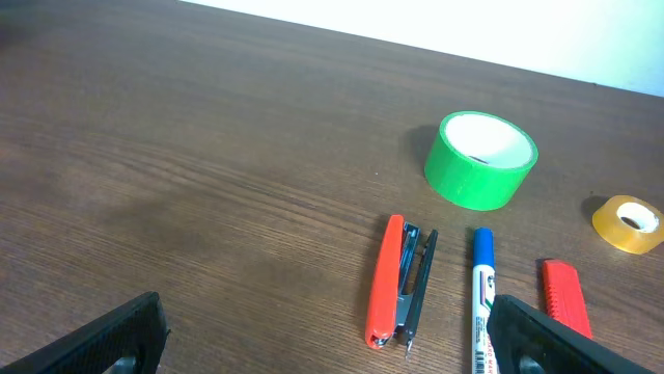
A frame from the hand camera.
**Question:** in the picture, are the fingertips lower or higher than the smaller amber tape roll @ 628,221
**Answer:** lower

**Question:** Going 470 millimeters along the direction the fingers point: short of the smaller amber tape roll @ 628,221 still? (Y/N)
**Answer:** N

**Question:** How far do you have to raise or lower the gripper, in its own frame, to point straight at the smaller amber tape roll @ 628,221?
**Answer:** down by 90 millimeters

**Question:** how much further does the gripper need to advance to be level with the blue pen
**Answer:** approx. 105 millimeters

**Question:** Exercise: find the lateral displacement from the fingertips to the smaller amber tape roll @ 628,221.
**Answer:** right by 281 millimeters

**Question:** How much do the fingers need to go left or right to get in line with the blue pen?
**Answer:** right by 104 millimeters

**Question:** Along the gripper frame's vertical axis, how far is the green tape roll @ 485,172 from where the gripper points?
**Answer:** down by 36 millimeters

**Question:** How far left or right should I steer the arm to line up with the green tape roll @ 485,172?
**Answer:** right by 130 millimeters

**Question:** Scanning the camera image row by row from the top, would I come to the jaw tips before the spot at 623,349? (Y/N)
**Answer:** Y

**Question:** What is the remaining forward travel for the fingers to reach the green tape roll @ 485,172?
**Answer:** approx. 190 millimeters

